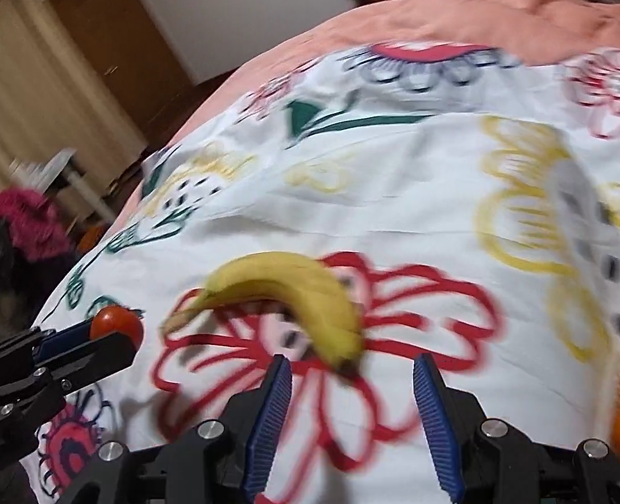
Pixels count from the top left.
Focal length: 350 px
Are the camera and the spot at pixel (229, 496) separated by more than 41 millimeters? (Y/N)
Y
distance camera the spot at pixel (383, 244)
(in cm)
20.5 centimeters
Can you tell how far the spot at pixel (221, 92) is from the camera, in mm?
1265 millimeters
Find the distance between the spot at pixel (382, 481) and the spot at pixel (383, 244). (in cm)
13.3 centimeters
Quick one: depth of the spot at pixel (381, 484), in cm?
11.0 centimeters
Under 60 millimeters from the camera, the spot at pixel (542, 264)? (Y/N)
N
